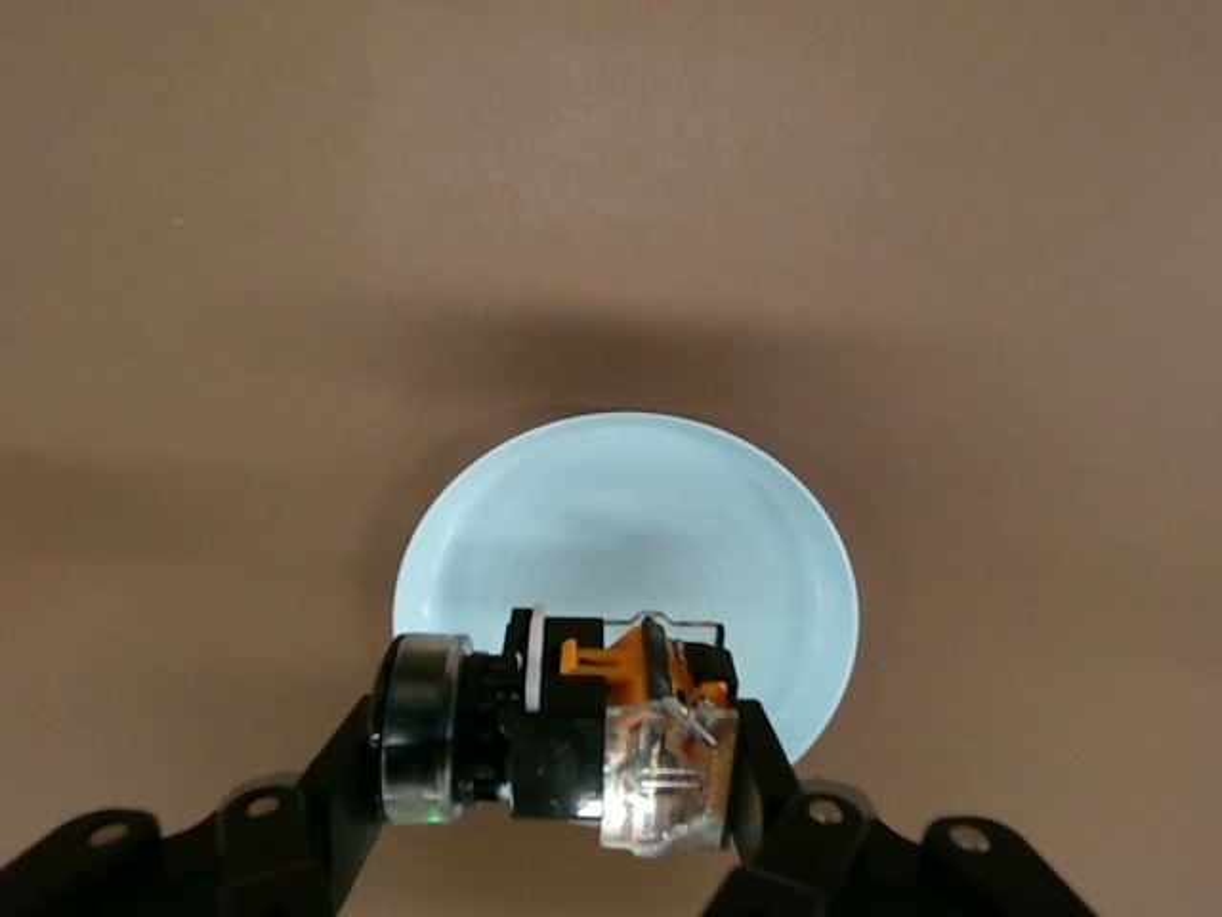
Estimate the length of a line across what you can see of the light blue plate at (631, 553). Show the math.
Actual span ≈ 16.9 cm
Edges: (440, 495), (857, 626)
Span in the image = sqrt((857 - 440)^2 + (626 - 495)^2) = 437 px
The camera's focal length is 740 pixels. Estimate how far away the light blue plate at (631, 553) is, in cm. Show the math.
Depth = focal length * actual span / span in the image = 740 * 16.9 / 437 = 28.6 cm
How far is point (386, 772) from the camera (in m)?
0.131
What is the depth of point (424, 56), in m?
0.250
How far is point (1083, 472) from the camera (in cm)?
29.1
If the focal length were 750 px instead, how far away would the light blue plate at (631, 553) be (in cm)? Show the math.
Depth = focal length * actual span / span in the image = 750 * 16.9 / 437 = 29.0 cm
